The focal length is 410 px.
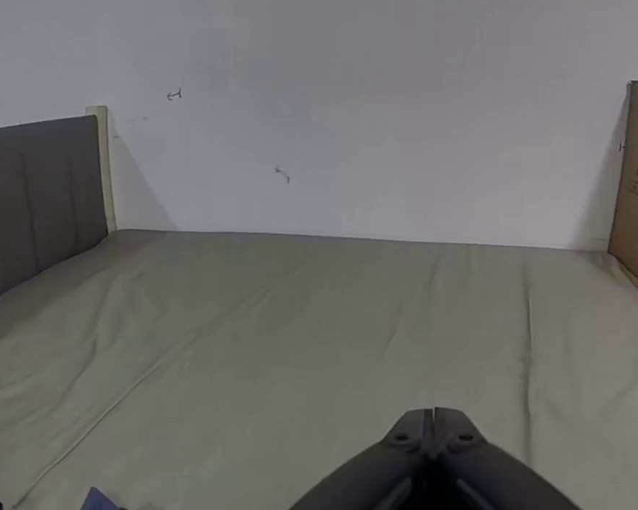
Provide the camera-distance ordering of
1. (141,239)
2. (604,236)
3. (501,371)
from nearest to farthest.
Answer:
(501,371)
(604,236)
(141,239)

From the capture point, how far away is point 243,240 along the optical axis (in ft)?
3.626

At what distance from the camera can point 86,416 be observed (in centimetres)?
46.1

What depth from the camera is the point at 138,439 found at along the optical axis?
430 mm

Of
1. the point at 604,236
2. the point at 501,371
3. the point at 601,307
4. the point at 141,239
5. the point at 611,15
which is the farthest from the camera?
the point at 141,239

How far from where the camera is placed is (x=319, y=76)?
3.286ft

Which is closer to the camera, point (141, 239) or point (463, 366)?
point (463, 366)

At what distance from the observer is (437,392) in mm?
488

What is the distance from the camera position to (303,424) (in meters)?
0.453

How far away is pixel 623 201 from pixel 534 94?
1.260 feet

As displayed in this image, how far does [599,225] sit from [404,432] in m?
1.143

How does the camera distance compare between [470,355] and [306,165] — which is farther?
[306,165]

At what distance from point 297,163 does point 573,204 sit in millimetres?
760

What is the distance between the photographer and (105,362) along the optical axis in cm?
57.3

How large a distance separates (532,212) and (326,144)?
1.909 ft

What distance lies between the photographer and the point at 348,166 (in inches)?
41.84

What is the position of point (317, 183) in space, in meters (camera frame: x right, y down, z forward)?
(-0.007, -0.190, 1.098)

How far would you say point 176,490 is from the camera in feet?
1.190

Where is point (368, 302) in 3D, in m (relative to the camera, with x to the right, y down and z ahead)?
(0.087, 0.086, 0.739)

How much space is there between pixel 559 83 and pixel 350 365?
864 mm

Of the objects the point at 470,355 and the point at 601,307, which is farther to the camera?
the point at 601,307

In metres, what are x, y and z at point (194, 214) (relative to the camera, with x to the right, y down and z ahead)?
(-0.374, -0.116, 1.212)

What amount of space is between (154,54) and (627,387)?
4.445 feet
